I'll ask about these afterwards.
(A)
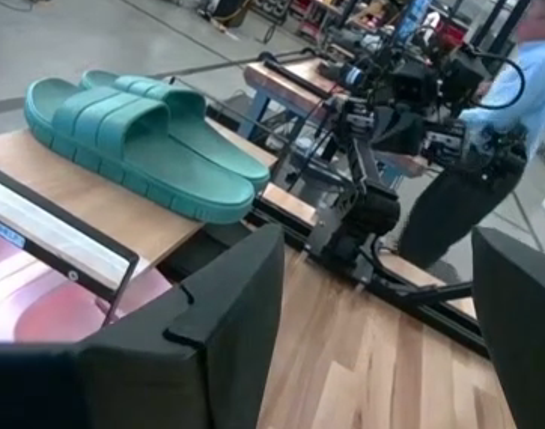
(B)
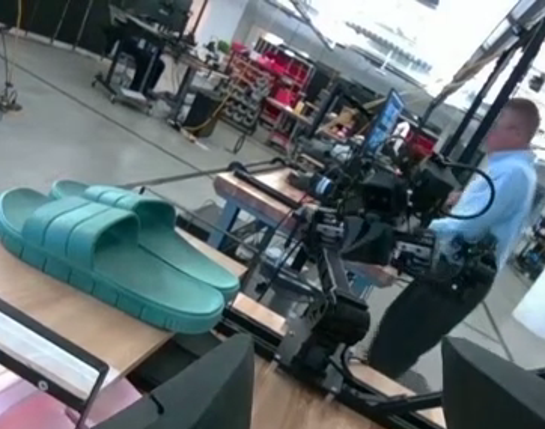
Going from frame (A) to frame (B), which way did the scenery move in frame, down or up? down
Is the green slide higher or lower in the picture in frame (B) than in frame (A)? lower
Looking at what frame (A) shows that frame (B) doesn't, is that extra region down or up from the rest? down
